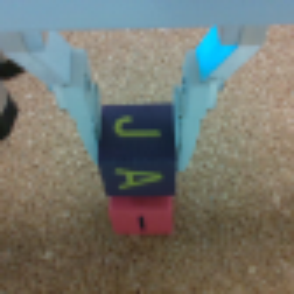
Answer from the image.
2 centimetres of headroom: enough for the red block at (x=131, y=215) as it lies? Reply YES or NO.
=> NO
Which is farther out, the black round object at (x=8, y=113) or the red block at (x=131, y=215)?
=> The black round object
